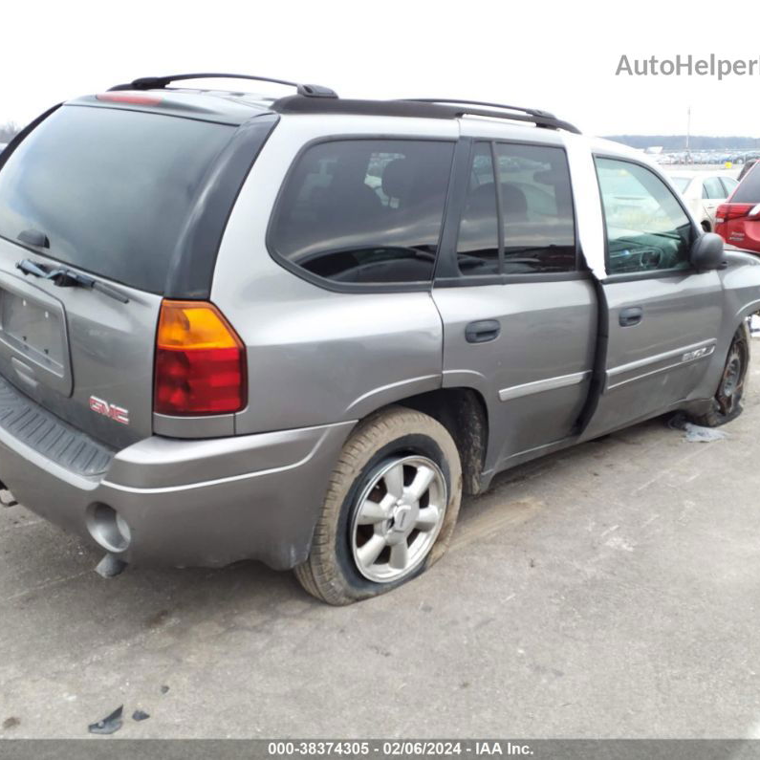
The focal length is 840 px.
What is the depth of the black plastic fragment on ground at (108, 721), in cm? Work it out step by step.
Endpoints: (88, 731), (123, 709)
Physical size ~ 12.5 cm
Size in pixels = sqrt((123 - 88)**2 + (731 - 709)**2) = 41 px
Distance = focal length * physical size / size in pixels = 840 * 12.5 / 41 = 256.1 cm
